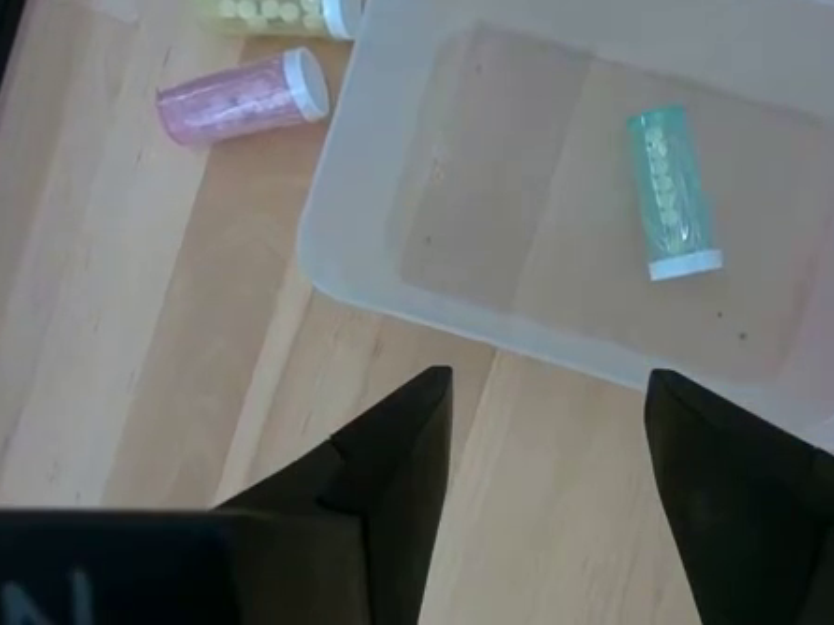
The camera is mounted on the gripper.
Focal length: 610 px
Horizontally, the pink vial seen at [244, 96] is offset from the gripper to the left.
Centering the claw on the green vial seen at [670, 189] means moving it 5.3cm to the right and 1.5cm up.
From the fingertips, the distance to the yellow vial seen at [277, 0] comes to 21.3cm.
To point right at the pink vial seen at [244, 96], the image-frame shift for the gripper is up.
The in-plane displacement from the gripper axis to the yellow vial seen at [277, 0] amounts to 9.9cm to the left and 8.4cm up.
